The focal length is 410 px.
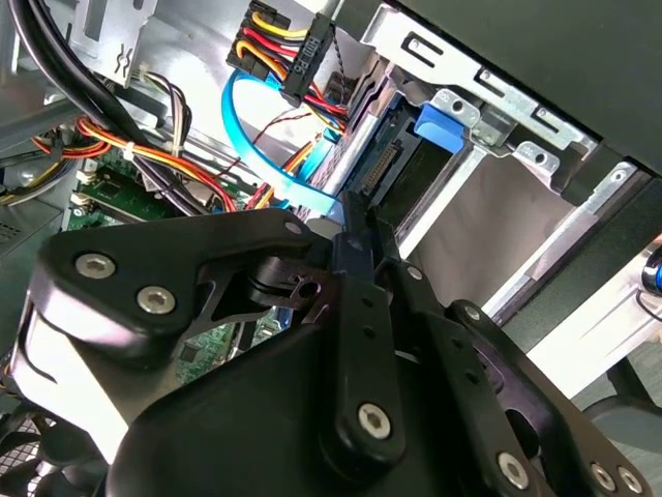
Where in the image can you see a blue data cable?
[237, 133]

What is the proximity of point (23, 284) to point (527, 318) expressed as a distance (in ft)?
1.179

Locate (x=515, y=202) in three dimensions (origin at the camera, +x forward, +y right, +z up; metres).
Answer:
(0.212, 0.097, 0.023)

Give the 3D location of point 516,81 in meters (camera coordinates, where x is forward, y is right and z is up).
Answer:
(0.120, 0.055, 0.049)

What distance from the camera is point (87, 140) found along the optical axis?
0.901ft

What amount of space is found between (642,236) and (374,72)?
14.0 centimetres

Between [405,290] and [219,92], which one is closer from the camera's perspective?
[405,290]

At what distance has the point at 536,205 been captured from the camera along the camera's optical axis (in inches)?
7.41

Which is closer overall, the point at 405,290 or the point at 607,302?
the point at 405,290

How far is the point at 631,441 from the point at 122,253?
79.1cm

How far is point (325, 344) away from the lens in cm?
8.5

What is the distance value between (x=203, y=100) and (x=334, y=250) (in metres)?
0.219

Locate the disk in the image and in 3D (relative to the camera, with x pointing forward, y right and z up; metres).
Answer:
(398, 166), at (0.151, 0.025, 0.030)

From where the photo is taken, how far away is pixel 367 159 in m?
0.157

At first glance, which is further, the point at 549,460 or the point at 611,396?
the point at 611,396

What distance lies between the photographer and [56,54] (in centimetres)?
16.5

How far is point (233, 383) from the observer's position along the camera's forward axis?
0.226ft

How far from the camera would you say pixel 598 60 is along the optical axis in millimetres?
113

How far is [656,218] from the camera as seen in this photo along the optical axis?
0.444 feet
